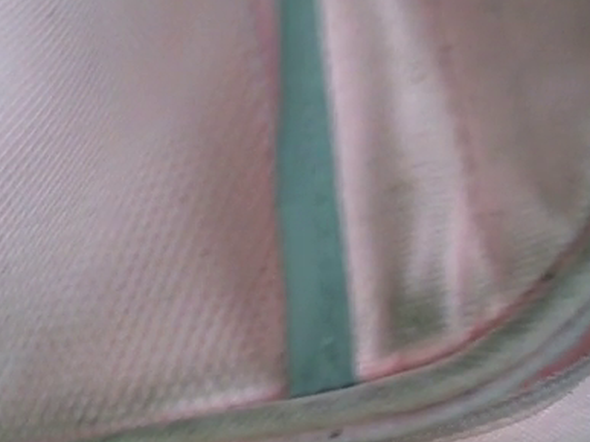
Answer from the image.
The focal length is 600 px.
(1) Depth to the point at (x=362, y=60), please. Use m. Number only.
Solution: 0.128
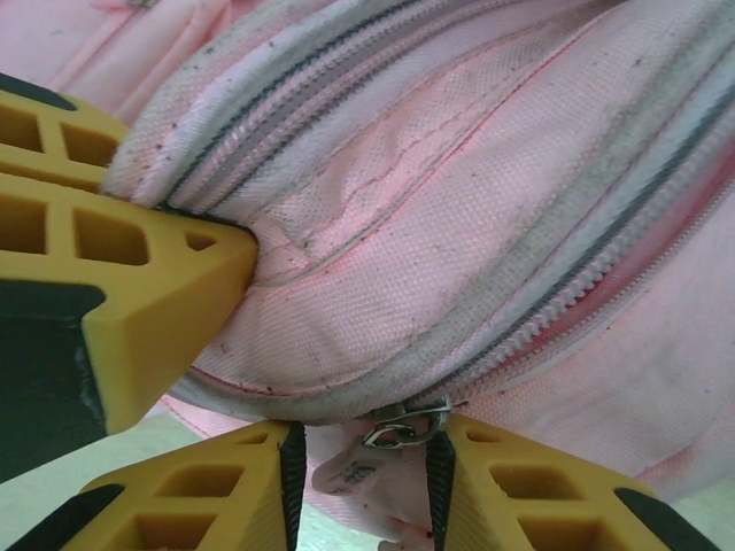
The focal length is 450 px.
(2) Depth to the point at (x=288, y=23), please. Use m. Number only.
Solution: 0.068
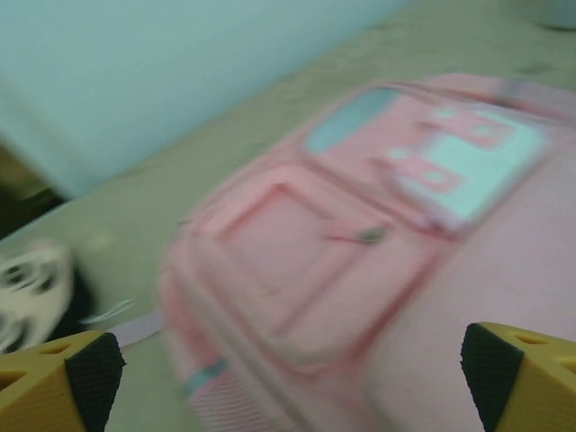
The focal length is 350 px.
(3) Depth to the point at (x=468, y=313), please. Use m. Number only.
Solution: 0.186
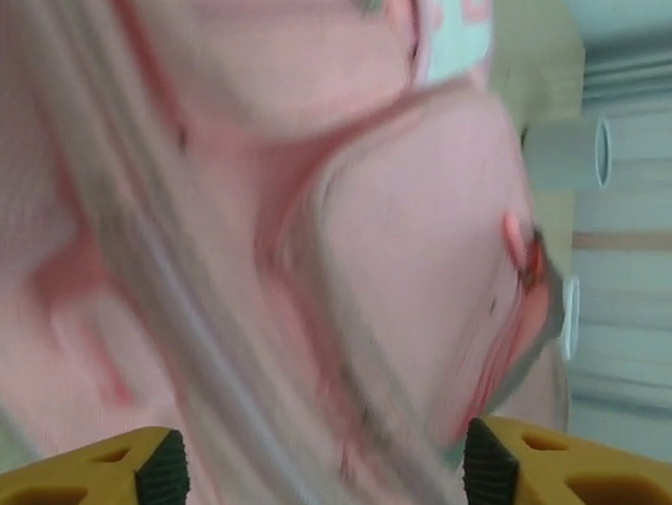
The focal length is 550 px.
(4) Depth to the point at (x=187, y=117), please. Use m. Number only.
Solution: 0.146
